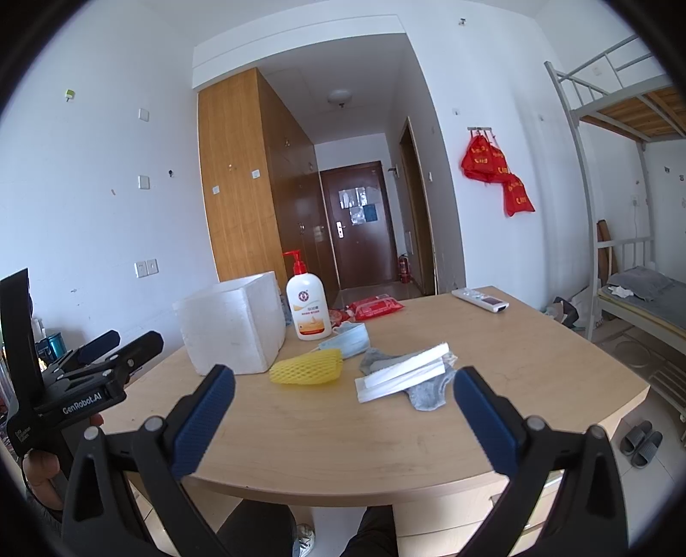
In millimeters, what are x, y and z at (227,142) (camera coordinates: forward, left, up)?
(1697, 929, 1191)

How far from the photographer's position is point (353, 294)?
4061 millimetres

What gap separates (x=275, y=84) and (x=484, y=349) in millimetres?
2749

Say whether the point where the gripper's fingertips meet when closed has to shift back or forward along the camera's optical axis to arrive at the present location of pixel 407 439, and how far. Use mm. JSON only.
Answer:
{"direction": "forward", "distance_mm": 114}

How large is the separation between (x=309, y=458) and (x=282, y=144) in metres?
2.53

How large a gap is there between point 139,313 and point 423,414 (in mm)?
1444

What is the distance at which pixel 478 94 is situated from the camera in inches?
53.08

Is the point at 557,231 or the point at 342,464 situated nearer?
the point at 342,464

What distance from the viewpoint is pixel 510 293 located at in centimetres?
169.1

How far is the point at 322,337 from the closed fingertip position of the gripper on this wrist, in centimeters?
45.4

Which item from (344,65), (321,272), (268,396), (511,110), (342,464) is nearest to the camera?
(342,464)

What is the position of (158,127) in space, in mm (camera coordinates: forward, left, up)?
(1198, 1274, 1129)

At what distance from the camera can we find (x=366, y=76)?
2.01 metres

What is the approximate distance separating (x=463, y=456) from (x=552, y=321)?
0.37 metres

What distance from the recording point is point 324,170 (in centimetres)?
406.7

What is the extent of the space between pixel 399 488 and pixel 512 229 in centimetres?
192.6

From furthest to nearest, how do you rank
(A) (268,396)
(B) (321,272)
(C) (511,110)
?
(B) (321,272)
(C) (511,110)
(A) (268,396)

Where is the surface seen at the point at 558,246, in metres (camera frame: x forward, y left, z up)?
(1.556, -1.709, 0.365)

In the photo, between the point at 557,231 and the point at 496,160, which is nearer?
the point at 496,160

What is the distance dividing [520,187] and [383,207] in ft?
9.40

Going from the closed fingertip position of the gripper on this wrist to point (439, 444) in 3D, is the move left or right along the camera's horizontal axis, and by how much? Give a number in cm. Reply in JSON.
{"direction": "right", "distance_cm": 9.7}

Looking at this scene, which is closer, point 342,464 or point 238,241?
point 342,464

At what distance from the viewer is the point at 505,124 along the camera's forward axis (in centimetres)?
138.4

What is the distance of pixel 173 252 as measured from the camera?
1440mm

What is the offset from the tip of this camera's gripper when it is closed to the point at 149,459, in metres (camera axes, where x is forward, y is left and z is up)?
(-0.081, 0.057, -0.011)

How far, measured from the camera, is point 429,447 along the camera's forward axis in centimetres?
22.3

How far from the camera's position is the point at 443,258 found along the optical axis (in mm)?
2181
